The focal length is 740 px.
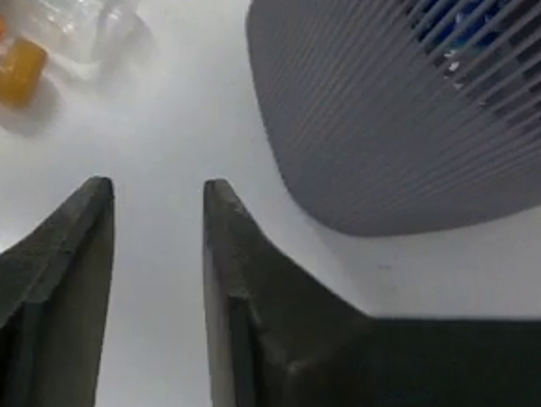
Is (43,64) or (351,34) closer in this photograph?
(351,34)

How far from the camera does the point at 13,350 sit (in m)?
0.071

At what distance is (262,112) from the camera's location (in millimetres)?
474

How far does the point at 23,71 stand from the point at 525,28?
0.907ft

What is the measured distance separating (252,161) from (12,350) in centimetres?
39.6

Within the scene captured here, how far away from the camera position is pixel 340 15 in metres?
0.326

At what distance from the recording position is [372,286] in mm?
464

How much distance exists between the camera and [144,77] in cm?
46.0

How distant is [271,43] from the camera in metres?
0.429

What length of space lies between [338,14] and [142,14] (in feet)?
0.628

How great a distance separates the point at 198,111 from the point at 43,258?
0.373 metres

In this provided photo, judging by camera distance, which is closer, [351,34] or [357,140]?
[351,34]

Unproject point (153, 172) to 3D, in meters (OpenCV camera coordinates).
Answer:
(-0.071, -0.019, 0.444)

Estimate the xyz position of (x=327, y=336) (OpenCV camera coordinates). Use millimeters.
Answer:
(5, 13, 76)

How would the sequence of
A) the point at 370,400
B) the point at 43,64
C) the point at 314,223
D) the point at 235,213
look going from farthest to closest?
the point at 314,223 > the point at 43,64 > the point at 235,213 > the point at 370,400

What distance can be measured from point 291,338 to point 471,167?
266 mm

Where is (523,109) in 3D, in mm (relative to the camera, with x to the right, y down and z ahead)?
(89, -34, 270)

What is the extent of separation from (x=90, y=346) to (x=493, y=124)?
0.209 m

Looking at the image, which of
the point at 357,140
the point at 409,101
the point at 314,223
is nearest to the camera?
the point at 409,101

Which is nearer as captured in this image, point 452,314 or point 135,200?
point 135,200

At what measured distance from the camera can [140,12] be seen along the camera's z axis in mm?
474

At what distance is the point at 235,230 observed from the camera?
0.114m

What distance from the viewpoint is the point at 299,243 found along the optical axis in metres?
0.458
